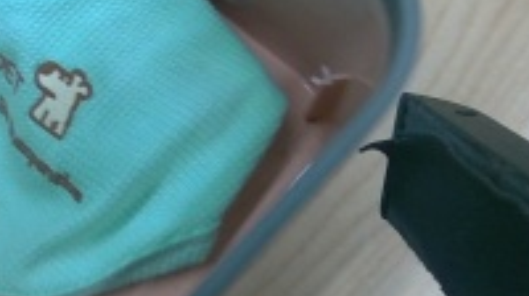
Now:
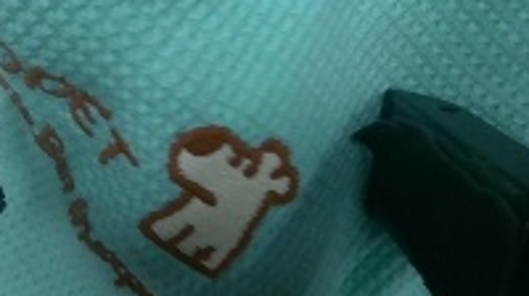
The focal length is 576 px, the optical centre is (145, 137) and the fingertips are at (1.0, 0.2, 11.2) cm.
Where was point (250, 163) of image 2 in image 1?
[68, 79]
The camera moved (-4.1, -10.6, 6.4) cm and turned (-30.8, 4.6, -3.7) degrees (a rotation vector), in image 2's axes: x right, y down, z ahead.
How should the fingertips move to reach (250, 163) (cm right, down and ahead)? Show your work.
Same point in image 1: (68, 79)
Lens distortion: small
Without the rotation = (68, 79) rotated by (30.8, -4.6, 3.7) degrees = (11, -303)
Shift in y = -303 - 163 = -466 px
Pixels from centre = -303 - 137 = -440 px
Depth = (focal length * move down - pixels from centre * move ahead) / shift = (576 * (-10.6) - (-440) * 6.4) / (-466) = (-6105.6 - (-2816)) / (-466) = -3289.6 / (-466) = 7.1 cm
Right of the camera = (x - centre x) * depth / focal length = (250 - 145) * 7.1 / 576 = 1.3 cm
Down from the camera = (y - centre y) * depth / focal length = (163 - 137) * 7.1 / 576 = 0.3 cm
Offset = (right, down, depth) - fingertips = (1.3, 0.3, 7.1) - (1.0, 0.2, 11.2) = (0.3, 0.1, -4.1) cm
Between the fingers? maybe
